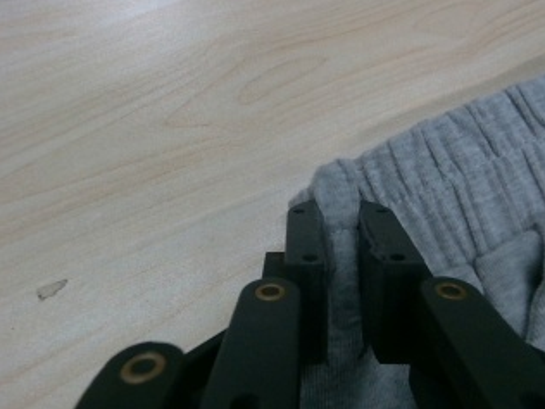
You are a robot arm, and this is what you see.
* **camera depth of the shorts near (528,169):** 10.1 centimetres.
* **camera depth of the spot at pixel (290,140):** 13.1 centimetres.
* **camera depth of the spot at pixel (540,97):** 11.1 centimetres.
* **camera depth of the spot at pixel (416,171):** 10.3 centimetres.
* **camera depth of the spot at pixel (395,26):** 14.5 centimetres.
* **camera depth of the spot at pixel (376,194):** 10.2 centimetres.
